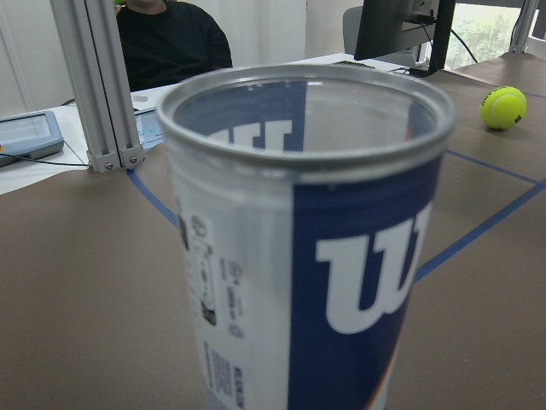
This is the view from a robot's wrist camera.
[request] How far does pixel (486,117) lie from the point of view of this shot? Measure in millimeters.
[reply] 647
[request] i need the depth for pixel (26,290)
Measure in millimeters.
[reply] 343
[request] camera to pixel (501,195) distance pls
Measure in millimeters.
[reply] 476
[request] Judging from the image, how far is pixel (121,61) from pixel (179,199)? Measure in millimeters.
[reply] 450
[request] In this image, is pixel (179,199) over 130 mm away from the camera?
[reply] Nope.
